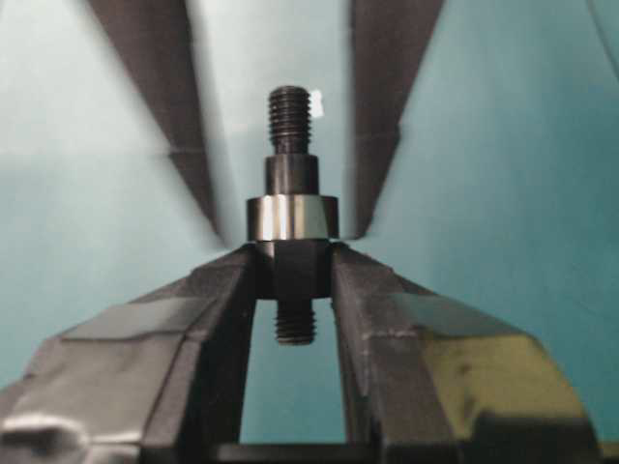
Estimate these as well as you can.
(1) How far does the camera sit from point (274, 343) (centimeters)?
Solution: 26.0cm
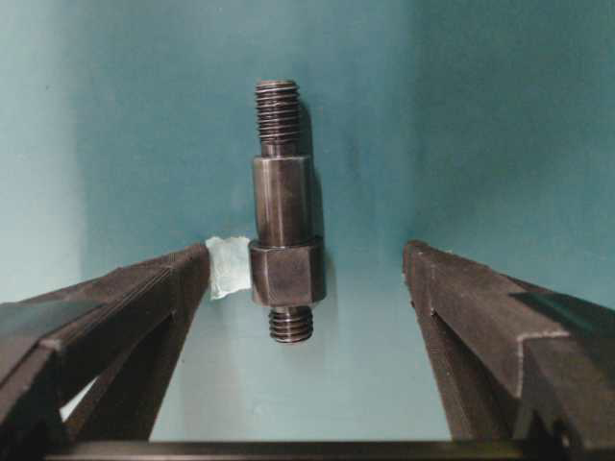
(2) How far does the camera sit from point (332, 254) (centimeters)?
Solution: 17.3cm
